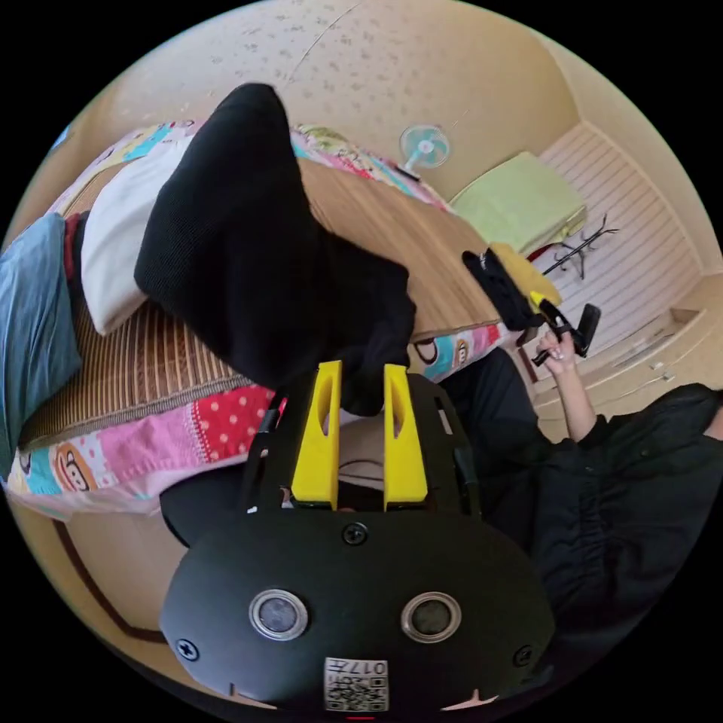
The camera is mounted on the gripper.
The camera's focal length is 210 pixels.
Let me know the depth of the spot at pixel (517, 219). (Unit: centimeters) 146.6 centimeters
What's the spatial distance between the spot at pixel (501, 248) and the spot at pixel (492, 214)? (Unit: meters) 1.649 meters
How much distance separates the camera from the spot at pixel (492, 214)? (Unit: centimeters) 159.8 centimeters
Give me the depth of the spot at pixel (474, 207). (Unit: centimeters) 169.2 centimeters
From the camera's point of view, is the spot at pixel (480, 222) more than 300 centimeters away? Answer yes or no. no
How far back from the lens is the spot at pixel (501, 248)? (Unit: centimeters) 64.7 centimeters
